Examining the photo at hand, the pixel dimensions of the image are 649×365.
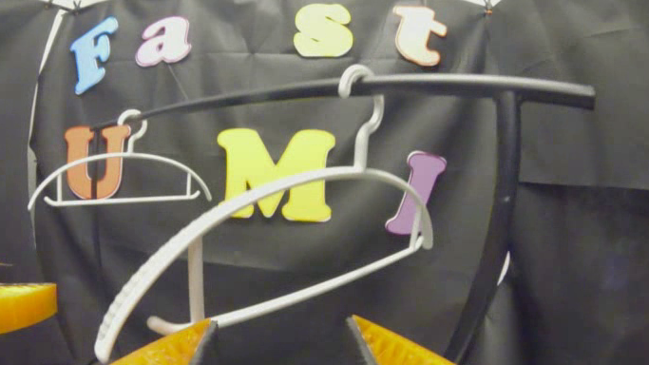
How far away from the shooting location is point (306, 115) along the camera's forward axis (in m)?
0.896

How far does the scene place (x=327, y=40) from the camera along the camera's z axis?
0.911m

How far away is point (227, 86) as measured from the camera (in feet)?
2.923

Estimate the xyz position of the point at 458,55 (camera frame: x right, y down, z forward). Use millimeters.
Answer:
(498, -522, 936)

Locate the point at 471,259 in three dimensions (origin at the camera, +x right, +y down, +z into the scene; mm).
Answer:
(506, 280, 909)

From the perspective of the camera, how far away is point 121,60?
860 mm

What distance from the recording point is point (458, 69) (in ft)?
3.058

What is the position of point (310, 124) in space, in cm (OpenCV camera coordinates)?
(-3.9, -19.9, 89.6)

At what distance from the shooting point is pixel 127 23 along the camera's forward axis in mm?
865

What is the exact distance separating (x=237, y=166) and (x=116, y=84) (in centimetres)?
60.2

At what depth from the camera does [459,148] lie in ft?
3.034

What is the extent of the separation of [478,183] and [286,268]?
699 millimetres

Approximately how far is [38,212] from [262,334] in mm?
1032

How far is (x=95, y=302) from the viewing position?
2.702 feet

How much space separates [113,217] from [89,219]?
4.51 inches

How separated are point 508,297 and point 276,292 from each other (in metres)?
0.741

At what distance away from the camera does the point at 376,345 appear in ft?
0.372

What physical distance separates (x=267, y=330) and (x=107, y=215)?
0.714 metres
